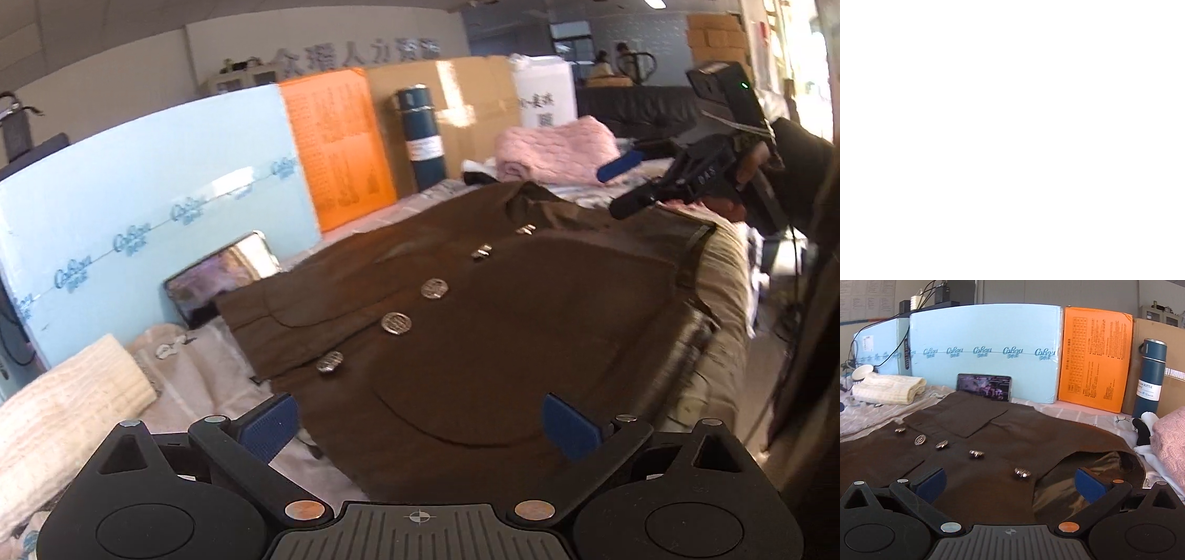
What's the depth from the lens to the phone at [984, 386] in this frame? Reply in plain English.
The phone at [984, 386] appears at a camera distance of 55.7 cm.

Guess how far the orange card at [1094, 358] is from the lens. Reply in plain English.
The orange card at [1094, 358] sits 50.7 cm from the camera.

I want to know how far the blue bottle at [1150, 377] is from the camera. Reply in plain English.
The picture puts the blue bottle at [1150, 377] at a depth of 38.1 cm.

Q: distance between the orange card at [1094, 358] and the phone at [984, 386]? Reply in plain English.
The orange card at [1094, 358] and the phone at [984, 386] sit about 32.1 cm from each other.

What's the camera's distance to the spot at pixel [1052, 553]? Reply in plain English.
In camera coordinates, the spot at pixel [1052, 553] has a depth of 4.5 cm.

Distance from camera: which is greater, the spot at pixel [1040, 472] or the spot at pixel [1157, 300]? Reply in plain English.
Between the spot at pixel [1040, 472] and the spot at pixel [1157, 300], the one lying at greater depth is the spot at pixel [1157, 300].

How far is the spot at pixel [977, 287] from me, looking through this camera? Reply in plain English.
The spot at pixel [977, 287] lies at roughly 370.2 cm from the camera.

